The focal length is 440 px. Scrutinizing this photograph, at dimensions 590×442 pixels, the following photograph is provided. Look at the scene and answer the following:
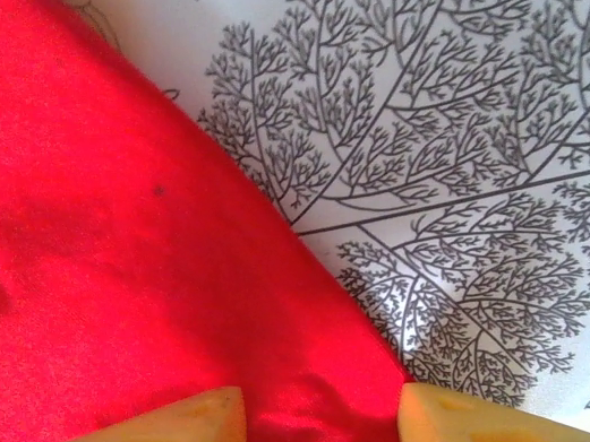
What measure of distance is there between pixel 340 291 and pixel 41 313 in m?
0.064

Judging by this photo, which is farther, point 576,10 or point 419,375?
point 419,375

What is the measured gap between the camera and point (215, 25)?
0.076 meters

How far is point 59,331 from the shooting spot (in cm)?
9.6

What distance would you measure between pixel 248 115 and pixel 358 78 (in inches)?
0.80

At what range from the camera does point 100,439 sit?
69 mm

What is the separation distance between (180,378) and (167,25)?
0.069 metres

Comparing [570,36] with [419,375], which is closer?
[570,36]

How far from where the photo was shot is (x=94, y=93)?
0.080 metres

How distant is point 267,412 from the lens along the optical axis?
0.092m

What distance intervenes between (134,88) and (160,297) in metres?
0.040

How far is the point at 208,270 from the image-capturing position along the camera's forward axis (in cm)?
8.6

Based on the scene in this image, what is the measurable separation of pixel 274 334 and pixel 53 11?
0.070 metres

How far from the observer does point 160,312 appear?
91mm

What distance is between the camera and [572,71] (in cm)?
6.7

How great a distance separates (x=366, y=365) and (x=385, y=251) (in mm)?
24

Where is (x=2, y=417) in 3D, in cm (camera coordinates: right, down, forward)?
(-6.8, 4.6, 10.4)

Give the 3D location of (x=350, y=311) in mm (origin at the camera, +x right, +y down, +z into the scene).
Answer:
(11, 18, 85)

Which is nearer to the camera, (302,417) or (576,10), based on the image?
(576,10)

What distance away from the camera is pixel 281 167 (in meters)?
0.081

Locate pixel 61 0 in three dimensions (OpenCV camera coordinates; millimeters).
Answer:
(-40, -38, 80)
